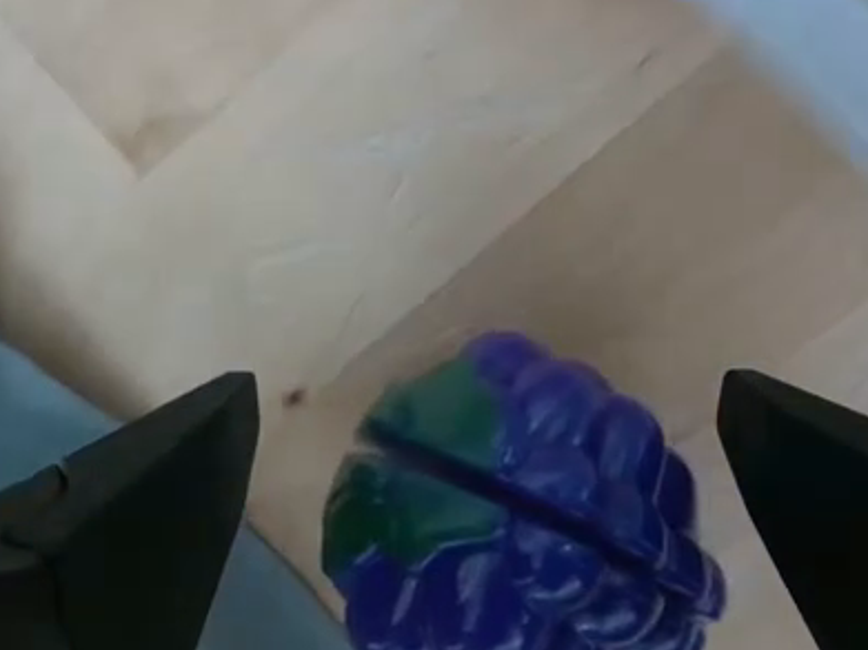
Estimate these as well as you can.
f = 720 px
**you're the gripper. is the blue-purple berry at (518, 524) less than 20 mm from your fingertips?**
Nope

